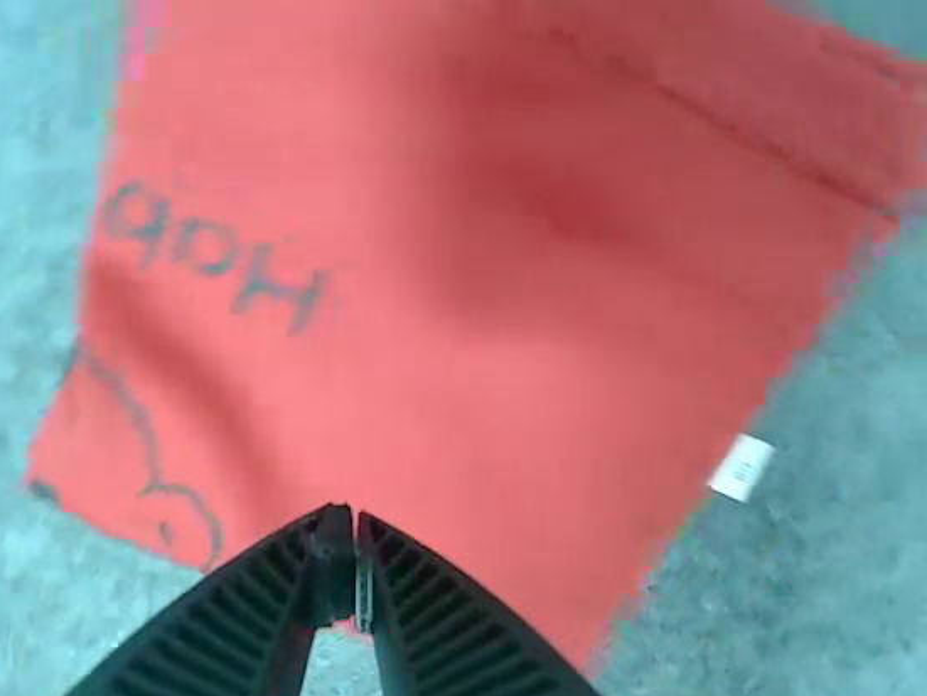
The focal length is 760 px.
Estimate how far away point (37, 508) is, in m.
0.207
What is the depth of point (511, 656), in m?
0.096
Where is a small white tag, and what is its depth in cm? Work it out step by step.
Pixel: (740, 467)
Opposite edges: (726, 496), (758, 438)
Size in pixels = √((758 − 726)² + (496 − 438)²) = 66 px
Real size ≈ 1.7 cm
Distance from the camera = focal length × real size / size in pixels = 760 × 1.7 / 66 = 19.6 cm
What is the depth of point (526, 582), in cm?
21.1
